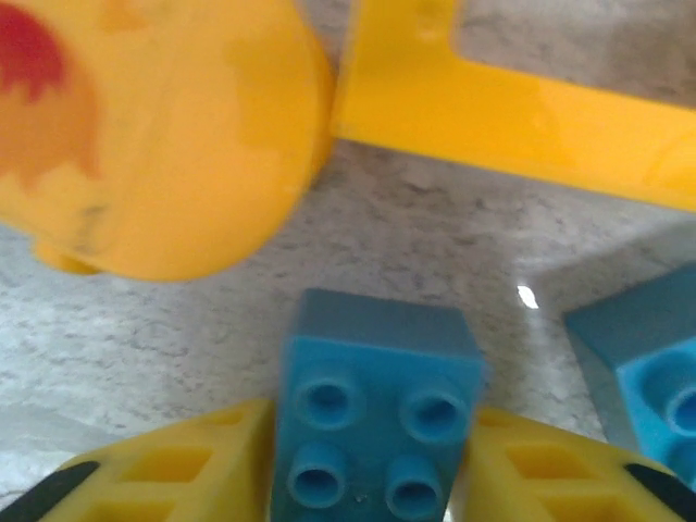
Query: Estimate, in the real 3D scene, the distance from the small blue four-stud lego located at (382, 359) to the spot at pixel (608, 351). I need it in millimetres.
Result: 38 mm
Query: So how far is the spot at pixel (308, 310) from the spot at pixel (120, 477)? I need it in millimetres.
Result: 37 mm
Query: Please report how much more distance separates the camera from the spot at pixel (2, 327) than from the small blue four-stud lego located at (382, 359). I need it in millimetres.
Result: 22 mm
